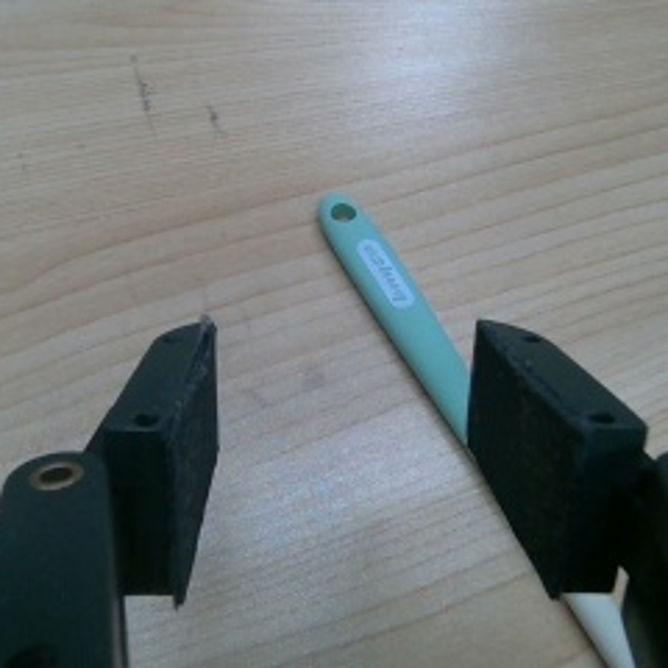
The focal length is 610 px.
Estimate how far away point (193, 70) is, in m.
0.22
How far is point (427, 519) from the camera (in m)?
0.14
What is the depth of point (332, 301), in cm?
17.3
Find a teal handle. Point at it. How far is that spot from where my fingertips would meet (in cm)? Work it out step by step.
Where the fingertips would meet: pixel (336, 374), depth ≈ 11.4 cm
Teal handle: pixel (371, 263), depth ≈ 17.0 cm
Ahead = object depth - fingertip depth = 17.0 - 11.4 = 5.6 cm
Right of the fingertips ≈ 1.5 cm
Down from the fingertips ≈ -2.8 cm
Straight-line distance = sqrt(ahead^2 + right^2 + down^2) = sqrt(5.6^2 + 1.5^2 + (-2.8)^2) = 6.4 cm
